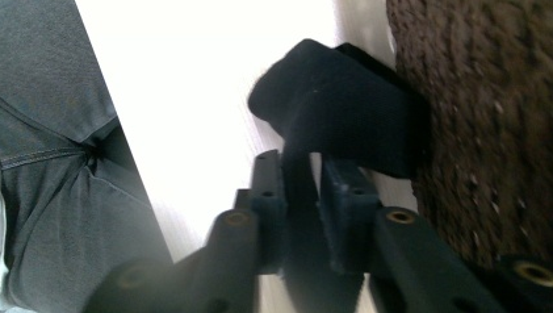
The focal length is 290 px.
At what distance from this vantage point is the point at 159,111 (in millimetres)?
188

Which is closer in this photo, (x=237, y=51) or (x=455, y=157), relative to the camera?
(x=455, y=157)

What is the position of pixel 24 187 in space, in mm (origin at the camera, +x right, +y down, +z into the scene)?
(-285, 35, 319)

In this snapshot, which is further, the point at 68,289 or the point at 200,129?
the point at 68,289

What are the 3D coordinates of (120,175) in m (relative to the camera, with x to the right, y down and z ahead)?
(-0.212, 0.026, 0.386)

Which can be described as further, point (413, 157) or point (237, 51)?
point (237, 51)

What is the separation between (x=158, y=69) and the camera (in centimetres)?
18.3

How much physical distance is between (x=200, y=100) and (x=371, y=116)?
110 mm

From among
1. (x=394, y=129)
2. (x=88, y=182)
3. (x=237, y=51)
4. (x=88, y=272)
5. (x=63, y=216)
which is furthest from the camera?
(x=88, y=182)

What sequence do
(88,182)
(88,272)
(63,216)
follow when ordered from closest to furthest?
1. (88,272)
2. (63,216)
3. (88,182)

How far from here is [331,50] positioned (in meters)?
0.138

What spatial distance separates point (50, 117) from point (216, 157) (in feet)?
0.872

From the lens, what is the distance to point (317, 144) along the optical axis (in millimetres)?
121

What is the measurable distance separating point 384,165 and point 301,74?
60 mm

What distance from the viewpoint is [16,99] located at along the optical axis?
1.017ft

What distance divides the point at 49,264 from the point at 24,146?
135 millimetres

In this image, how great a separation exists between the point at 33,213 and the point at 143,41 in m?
0.282

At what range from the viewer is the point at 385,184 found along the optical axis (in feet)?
0.561

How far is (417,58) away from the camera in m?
0.126

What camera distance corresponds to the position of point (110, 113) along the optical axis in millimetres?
349

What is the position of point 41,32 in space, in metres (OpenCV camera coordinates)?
(-0.241, -0.127, 0.290)

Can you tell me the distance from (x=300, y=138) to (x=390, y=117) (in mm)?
40

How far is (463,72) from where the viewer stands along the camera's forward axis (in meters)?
0.095
